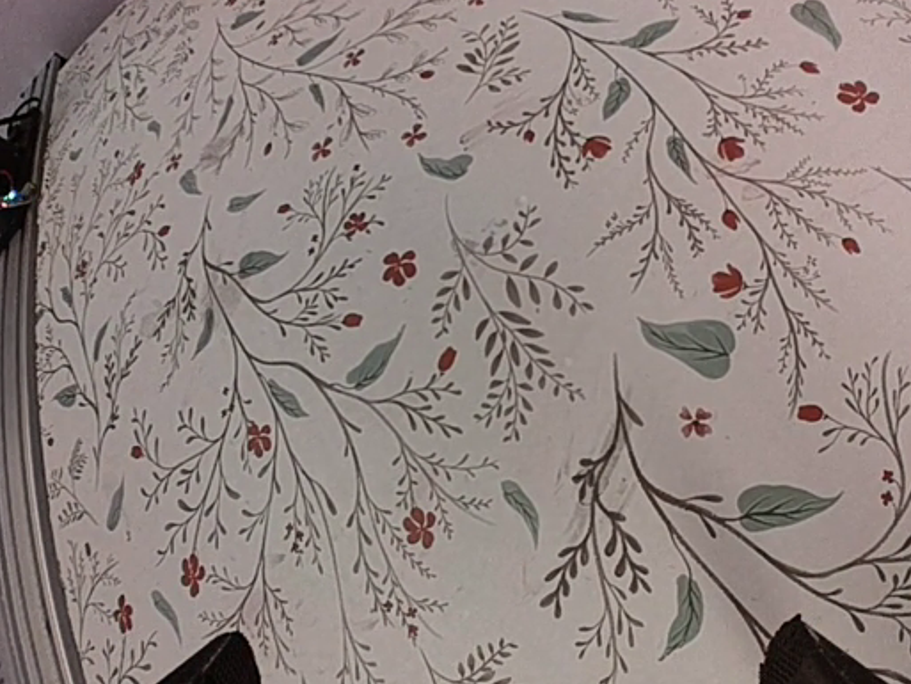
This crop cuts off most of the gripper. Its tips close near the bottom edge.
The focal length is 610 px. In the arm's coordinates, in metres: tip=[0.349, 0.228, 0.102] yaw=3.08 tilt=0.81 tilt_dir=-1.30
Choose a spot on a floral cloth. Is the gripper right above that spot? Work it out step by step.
Floral cloth: pixel (546, 315)
Spot straight below the gripper: (609, 612)
Offset right in the image ≈ -0.017 m
Offset up in the image ≈ 0.103 m
Image right, in the arm's axes = (cos(yaw), sin(yaw)) = (cos(3.08), sin(3.08)) = (-0.998, 0.062)
Image up, in the arm's axes = (-sin(yaw), cos(yaw)) = (-0.062, -0.998)
Move = offset right * image right + offset up * image up = -0.017 * (-0.998, 0.062) + 0.103 * (-0.062, -0.998) = (0.011, -0.104) m
Target = tip + move = (0.349, 0.228) + (0.011, -0.104) = (0.360, 0.124) m
Distance to move = sqrt(0.011^2 + (-0.104)^2) = 0.105 m
Lined up (within 0.02 m)? 0.105 >= 0.02, so no
